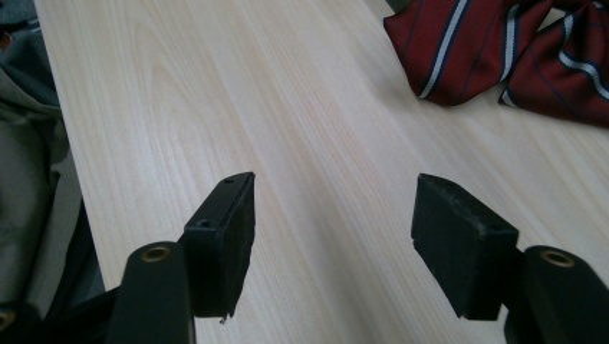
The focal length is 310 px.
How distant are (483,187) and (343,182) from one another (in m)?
0.076

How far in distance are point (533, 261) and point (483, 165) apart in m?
0.123

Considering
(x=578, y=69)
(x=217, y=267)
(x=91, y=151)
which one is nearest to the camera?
(x=217, y=267)

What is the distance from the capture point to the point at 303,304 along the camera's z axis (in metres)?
0.161

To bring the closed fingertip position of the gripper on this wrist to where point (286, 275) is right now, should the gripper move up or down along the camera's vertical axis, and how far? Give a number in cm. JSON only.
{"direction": "down", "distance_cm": 4.9}

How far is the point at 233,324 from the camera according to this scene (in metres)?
0.162

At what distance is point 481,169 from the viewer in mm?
173

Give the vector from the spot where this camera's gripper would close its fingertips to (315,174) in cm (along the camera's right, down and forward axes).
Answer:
(-0.2, -0.5, 6.8)

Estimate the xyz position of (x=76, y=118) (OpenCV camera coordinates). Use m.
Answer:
(-0.151, -0.036, 0.206)

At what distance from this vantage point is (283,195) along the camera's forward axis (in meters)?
0.178

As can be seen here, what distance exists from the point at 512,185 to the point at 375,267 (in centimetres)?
8.8

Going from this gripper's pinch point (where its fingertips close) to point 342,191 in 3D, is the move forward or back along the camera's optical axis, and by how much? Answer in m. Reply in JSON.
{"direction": "forward", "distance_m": 0.064}

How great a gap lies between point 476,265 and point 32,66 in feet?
1.211

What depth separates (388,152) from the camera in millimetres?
180

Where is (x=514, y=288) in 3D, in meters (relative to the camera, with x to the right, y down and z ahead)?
(0.047, 0.026, 0.069)

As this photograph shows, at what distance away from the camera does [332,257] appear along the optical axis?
0.547 ft

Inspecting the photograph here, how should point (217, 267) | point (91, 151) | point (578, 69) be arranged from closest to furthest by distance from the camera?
1. point (217, 267)
2. point (578, 69)
3. point (91, 151)

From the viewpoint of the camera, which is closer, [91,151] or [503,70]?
[503,70]

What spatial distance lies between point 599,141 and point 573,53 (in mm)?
51

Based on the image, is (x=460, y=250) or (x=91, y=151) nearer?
(x=460, y=250)

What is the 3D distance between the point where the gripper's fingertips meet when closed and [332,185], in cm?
6.6

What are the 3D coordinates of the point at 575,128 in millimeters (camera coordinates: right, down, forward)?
(154, -25, 176)

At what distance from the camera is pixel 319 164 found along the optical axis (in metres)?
0.182

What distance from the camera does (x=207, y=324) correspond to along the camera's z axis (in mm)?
162

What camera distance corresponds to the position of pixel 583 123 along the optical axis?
176 millimetres

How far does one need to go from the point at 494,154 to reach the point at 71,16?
0.307 metres

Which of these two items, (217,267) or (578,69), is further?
(578,69)
